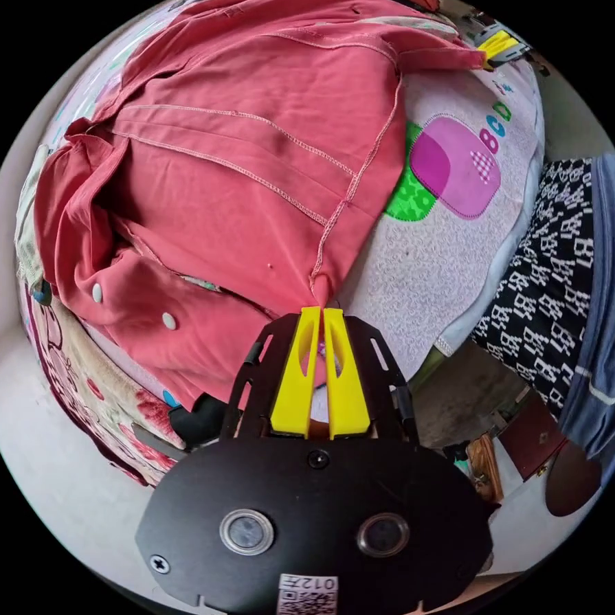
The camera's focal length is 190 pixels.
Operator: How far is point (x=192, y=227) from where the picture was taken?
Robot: 180 mm
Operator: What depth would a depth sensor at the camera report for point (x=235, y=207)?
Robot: 172 mm
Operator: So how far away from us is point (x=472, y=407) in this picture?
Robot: 974 mm
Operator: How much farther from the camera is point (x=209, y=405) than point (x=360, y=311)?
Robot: 54 mm
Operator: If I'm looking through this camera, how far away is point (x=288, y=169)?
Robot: 162 mm
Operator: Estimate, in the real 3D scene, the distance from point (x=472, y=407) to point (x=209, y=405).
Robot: 1643 mm
